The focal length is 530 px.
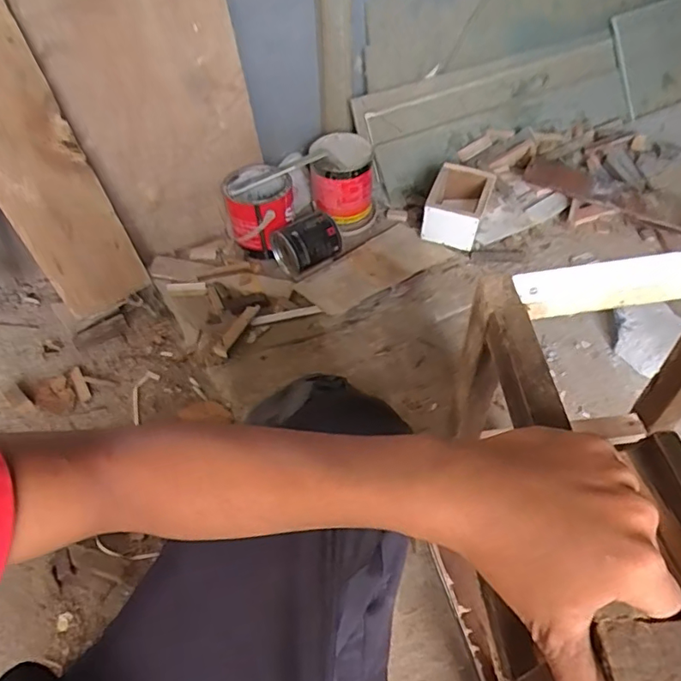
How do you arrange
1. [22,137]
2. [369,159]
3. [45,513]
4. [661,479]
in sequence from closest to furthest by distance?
[45,513], [661,479], [22,137], [369,159]

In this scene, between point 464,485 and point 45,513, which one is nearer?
point 464,485

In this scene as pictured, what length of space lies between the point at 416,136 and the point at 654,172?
662 millimetres

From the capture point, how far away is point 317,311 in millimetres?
1109

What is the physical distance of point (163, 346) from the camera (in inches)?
42.81

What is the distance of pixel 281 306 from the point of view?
111.2 centimetres

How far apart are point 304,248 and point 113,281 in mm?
419

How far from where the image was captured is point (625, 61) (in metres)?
1.605

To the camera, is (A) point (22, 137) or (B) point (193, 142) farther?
(B) point (193, 142)

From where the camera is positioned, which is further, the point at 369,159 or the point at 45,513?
the point at 369,159

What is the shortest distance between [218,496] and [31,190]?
907 mm

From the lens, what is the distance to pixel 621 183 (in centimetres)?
134.5

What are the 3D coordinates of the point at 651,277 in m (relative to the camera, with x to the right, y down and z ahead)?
(0.210, -0.043, 0.358)

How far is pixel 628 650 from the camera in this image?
22.3cm

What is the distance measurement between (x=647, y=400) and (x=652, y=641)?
1.072 ft

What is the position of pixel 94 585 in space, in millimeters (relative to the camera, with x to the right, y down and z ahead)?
(-374, 373, 805)

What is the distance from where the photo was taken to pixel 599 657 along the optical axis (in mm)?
227

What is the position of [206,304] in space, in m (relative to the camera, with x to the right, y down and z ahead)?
(-0.285, -0.076, 1.123)

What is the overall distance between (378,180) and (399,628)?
3.210ft

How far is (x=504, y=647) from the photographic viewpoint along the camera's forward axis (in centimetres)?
42.1

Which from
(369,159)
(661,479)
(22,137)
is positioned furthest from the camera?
(369,159)

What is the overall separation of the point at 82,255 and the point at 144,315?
0.572 feet

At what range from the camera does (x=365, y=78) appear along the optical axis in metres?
1.321
